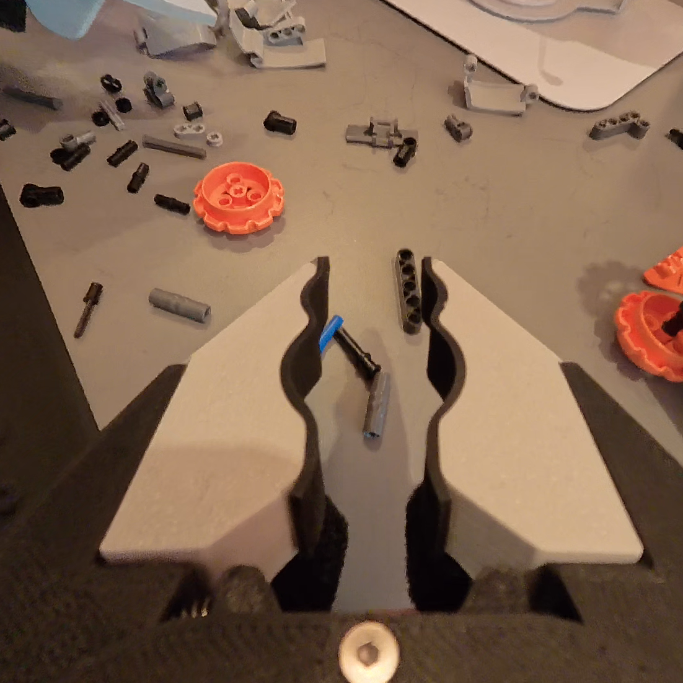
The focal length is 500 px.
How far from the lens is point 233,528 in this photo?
68mm

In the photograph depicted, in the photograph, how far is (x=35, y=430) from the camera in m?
0.167

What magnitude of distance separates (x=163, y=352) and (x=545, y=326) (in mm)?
156

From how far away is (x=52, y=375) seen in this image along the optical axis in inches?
7.15

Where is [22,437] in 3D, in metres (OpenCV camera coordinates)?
(-0.098, 0.028, 0.165)

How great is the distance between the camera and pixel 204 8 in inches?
8.11

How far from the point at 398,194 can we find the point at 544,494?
0.197 m

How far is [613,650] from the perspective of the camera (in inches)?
1.99

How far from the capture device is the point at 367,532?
16.9cm

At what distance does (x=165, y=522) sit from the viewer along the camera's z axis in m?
0.069

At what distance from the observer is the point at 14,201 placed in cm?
23.4

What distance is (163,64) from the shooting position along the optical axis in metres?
0.286

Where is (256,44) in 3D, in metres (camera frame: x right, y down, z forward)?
(-0.048, -0.175, 0.285)

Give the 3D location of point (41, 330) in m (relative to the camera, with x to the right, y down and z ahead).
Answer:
(-0.109, -0.005, 0.191)
